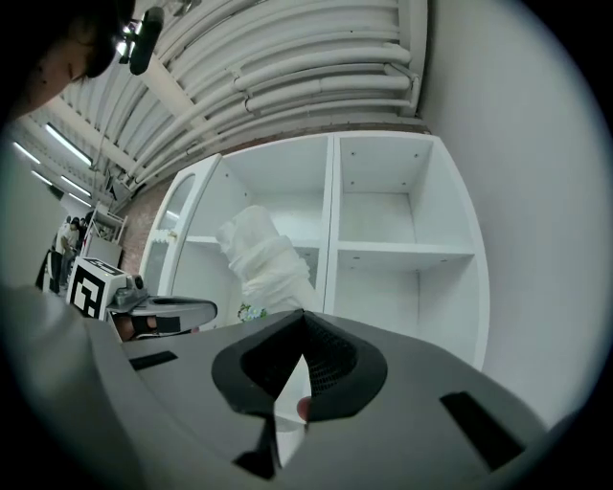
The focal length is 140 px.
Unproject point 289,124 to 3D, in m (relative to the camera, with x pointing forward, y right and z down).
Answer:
(0.887, -0.121, -0.861)

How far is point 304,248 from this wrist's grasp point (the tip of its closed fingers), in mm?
161

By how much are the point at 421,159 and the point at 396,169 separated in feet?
0.278

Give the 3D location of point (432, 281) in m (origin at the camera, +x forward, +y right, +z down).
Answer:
(0.301, 0.329, 0.103)

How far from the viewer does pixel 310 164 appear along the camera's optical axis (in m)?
0.443

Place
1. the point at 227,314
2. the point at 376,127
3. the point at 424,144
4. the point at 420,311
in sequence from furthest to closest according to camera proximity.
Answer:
the point at 376,127, the point at 227,314, the point at 420,311, the point at 424,144

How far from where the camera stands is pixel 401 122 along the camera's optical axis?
71.8 centimetres

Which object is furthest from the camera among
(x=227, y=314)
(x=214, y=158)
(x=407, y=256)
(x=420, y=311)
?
(x=227, y=314)

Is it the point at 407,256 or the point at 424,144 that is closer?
the point at 407,256

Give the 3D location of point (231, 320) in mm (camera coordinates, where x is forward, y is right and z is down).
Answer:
(484, -289, 301)

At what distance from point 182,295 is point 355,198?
65.4cm

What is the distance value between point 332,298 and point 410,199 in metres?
0.477

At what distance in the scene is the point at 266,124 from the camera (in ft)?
2.873

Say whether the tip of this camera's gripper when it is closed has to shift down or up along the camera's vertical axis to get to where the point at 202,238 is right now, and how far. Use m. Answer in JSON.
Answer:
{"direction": "up", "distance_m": 0.062}

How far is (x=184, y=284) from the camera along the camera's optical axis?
1.107ft

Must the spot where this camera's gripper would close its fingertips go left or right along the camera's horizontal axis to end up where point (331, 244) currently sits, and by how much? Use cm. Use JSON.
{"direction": "right", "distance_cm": 5.0}

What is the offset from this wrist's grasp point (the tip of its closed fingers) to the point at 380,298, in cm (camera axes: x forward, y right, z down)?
(28.9, 23.2, 11.6)

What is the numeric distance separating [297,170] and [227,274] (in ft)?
1.518

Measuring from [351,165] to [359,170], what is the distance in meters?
0.036

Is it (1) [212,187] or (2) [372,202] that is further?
(2) [372,202]

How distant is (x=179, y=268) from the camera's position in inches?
12.82

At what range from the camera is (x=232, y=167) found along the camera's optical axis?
475mm

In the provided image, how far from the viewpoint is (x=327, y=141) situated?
1.168 feet

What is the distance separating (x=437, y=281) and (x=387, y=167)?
1.157 feet

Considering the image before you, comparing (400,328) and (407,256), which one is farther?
(400,328)

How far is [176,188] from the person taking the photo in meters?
0.464

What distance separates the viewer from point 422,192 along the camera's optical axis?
14.19 inches
